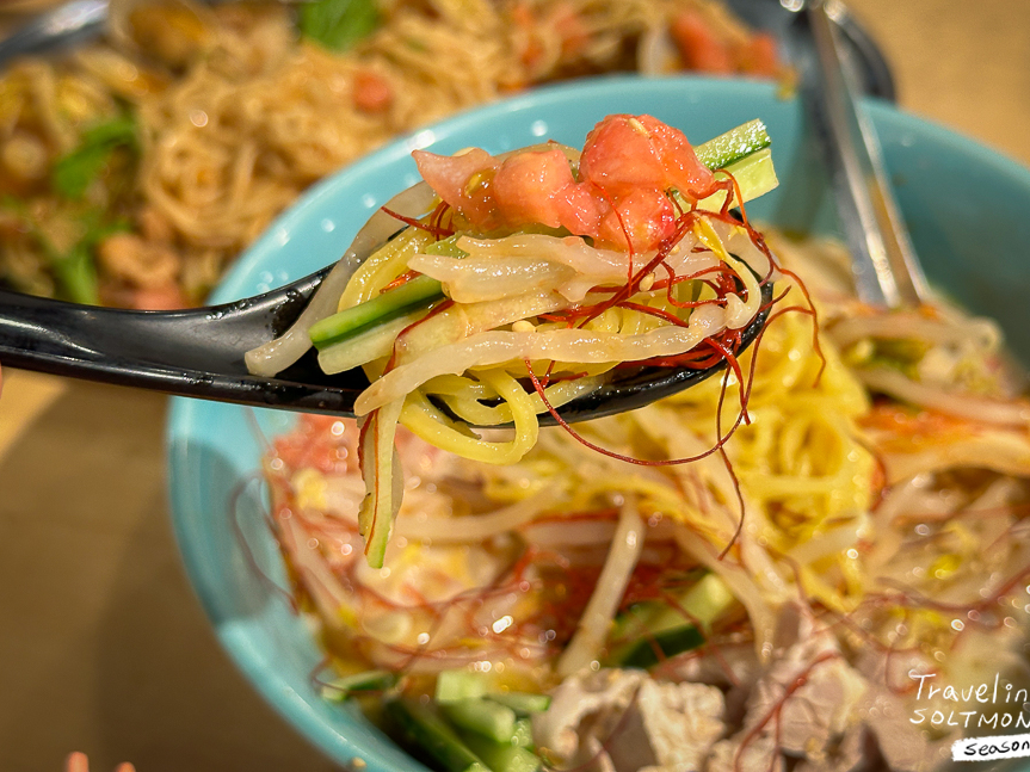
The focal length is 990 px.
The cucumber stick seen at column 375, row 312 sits 12.4 cm from the camera.
